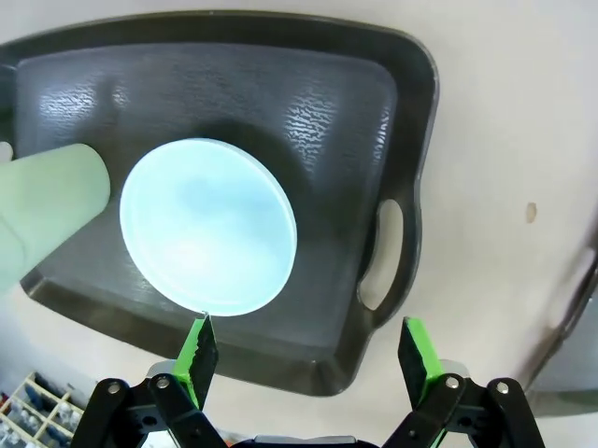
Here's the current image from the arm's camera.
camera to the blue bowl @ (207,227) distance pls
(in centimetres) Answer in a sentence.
Relative to the camera, the blue bowl @ (207,227) sits at a depth of 19.7 centimetres.
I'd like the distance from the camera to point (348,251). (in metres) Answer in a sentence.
Point (348,251) sits 0.241 metres from the camera.
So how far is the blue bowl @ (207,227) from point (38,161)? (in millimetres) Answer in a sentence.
The distance from the blue bowl @ (207,227) to point (38,161) is 134 millimetres.
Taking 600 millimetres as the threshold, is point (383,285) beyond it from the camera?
nope
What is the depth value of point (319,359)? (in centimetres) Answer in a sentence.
The depth of point (319,359) is 29.0 centimetres.
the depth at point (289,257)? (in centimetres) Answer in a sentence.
Point (289,257) appears at a camera distance of 18.8 centimetres.
